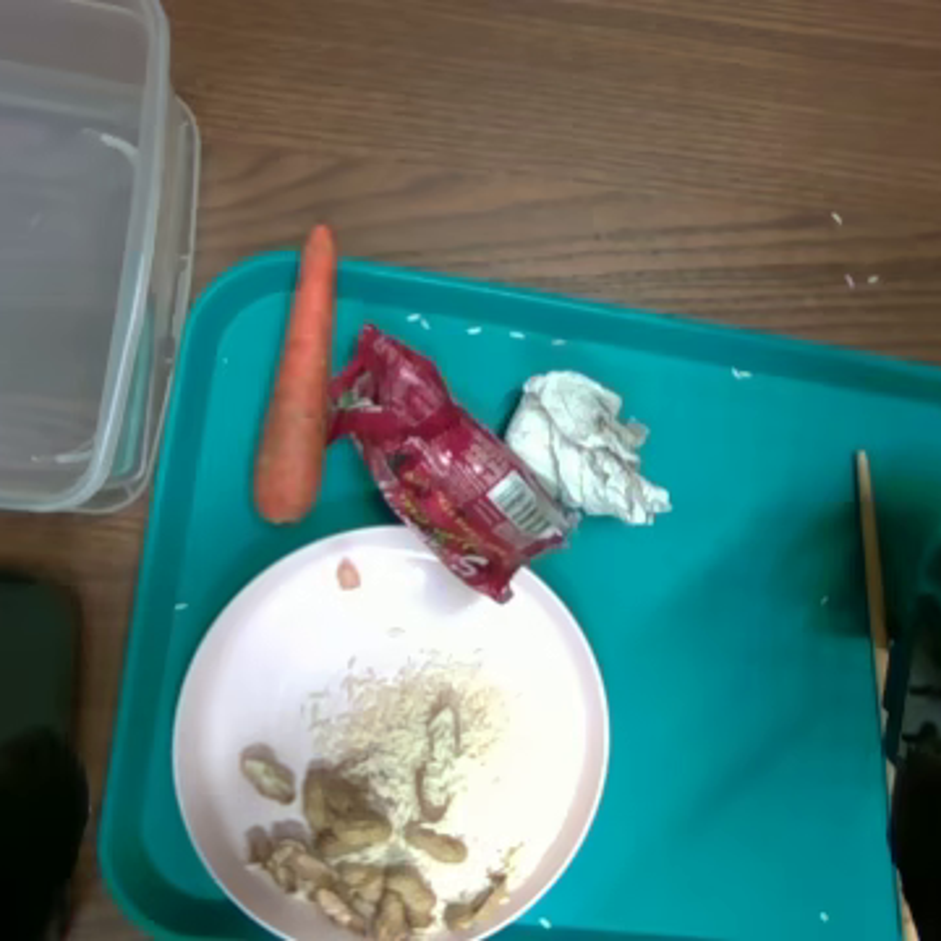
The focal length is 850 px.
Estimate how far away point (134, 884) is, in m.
0.354
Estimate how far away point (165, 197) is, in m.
0.340
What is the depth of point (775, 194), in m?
0.427
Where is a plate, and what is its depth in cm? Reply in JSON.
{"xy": [307, 631], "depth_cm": 37.5}
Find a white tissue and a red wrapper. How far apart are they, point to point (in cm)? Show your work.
White tissue: at (573, 443), depth ≈ 36.4 cm
Red wrapper: at (463, 492), depth ≈ 37.2 cm
Gap in the image plane ≈ 5.2 cm
Depth gap = 37.2 - 36.4 = 0.8 cm
Straight-line distance = √(gap in the image plane² + depth gap²) = √(5.2² + 0.8²) = 5.3 cm
